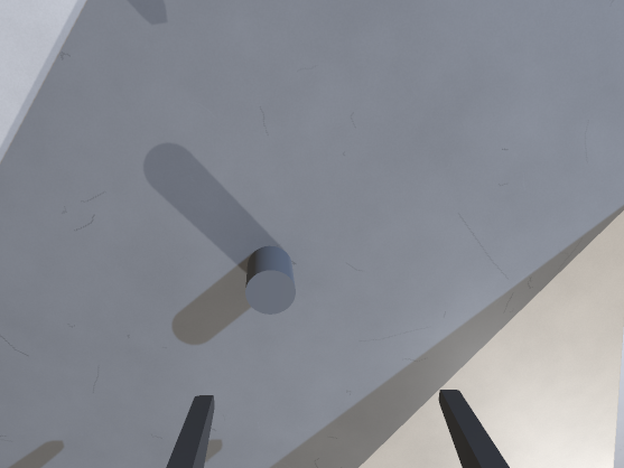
1. how far apart the spot at (296, 175) and the cap at (270, 280)
Round it.
5 centimetres
2. i need the depth for the cap at (270, 280)
Round it.
20 centimetres
3. depth check: the spot at (182, 375) vs the spot at (583, 29), which is farther
the spot at (182, 375)
4. Calculate the distance from the spot at (583, 29) to the spot at (186, 265). Round it.
20 centimetres
5. Estimate how far the spot at (224, 309) lies from the spot at (182, 375) in the physical scene. Round it.
5 centimetres
6. Tell me how far it is between the spot at (296, 247) and the spot at (375, 167). Round it.
5 centimetres
7. How far does the spot at (186, 265) lie from the point of view of this shot? Round it.
22 centimetres
